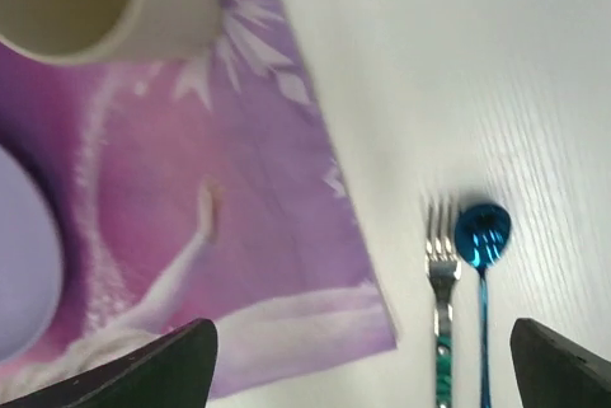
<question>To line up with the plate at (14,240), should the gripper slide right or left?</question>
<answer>left</answer>
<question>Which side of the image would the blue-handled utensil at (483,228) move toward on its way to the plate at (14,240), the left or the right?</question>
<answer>left</answer>
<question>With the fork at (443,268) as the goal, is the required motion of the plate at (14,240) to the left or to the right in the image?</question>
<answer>right</answer>
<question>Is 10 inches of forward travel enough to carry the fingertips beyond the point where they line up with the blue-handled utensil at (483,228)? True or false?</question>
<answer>true</answer>
